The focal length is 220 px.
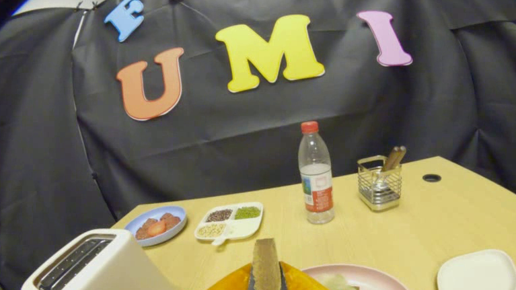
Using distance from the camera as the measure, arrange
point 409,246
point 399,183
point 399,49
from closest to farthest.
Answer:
point 409,246 < point 399,183 < point 399,49

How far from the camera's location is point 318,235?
39.1 cm

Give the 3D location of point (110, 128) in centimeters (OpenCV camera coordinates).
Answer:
(-63.7, -10.0, 76.8)

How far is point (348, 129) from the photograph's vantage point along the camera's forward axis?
0.750m

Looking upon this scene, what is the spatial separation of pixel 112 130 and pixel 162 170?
0.311 metres

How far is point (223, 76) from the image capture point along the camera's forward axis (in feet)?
2.529

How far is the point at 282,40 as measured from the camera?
28.59 inches

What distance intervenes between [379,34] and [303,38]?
0.314 m

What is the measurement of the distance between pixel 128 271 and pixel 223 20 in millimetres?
923

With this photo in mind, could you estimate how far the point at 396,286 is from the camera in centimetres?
16.8

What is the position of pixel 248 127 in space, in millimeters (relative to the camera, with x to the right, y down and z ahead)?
(-32, -73, 787)

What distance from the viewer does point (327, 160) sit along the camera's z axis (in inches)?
16.24

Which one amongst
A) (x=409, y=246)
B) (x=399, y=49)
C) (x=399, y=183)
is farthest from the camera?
(x=399, y=49)

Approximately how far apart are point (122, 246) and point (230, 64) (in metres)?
0.750

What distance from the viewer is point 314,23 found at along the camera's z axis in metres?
0.698

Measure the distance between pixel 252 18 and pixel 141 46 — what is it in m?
0.488

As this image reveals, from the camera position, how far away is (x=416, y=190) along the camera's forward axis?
1.427ft

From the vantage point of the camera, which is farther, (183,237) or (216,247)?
(183,237)

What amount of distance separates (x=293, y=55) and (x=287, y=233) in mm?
675

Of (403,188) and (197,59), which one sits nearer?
(403,188)

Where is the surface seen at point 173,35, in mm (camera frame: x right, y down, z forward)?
(-361, -540, 749)

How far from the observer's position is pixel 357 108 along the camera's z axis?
28.80 inches

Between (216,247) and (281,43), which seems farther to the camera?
(281,43)
